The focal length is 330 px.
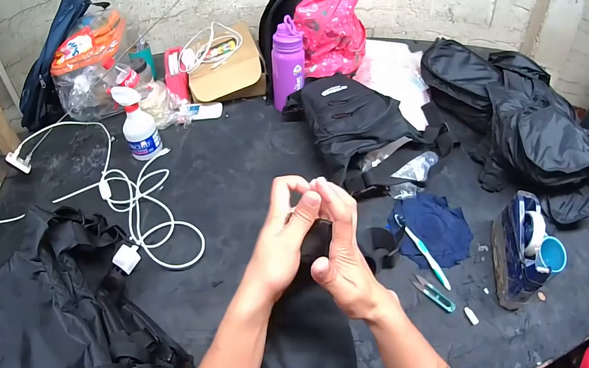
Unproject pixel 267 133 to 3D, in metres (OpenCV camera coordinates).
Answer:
(-0.066, -0.123, 0.788)

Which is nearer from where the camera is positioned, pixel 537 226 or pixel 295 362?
pixel 295 362

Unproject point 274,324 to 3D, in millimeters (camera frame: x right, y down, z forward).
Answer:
(-24, 175, 379)

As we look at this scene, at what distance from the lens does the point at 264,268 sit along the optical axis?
0.899 ft

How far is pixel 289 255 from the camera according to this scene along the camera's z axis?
27.4 cm

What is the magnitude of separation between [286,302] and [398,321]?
0.508 feet

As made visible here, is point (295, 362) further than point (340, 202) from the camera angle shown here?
Yes

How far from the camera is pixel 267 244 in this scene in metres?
0.279

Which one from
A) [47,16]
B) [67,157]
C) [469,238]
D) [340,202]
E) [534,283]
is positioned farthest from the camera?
[47,16]

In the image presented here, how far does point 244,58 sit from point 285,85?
0.150 meters

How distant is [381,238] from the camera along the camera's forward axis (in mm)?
564

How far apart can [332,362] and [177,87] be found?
75.9cm

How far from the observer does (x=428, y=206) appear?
644mm

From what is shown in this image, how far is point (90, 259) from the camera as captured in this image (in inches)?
16.78

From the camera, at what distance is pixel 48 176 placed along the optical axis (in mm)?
689

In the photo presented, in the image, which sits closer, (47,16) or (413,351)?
(413,351)

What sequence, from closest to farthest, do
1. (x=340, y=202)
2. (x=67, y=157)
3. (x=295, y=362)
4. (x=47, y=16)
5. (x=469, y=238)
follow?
(x=340, y=202), (x=295, y=362), (x=469, y=238), (x=67, y=157), (x=47, y=16)

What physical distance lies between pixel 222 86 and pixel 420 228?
59.7 centimetres

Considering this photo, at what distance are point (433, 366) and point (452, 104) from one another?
748mm

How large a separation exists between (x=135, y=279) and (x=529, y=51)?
1.789 metres

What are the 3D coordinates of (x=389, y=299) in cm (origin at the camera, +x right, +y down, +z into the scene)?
(10.2, 12.2, 32.3)

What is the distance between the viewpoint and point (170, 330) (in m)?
0.468

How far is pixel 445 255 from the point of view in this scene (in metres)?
0.569
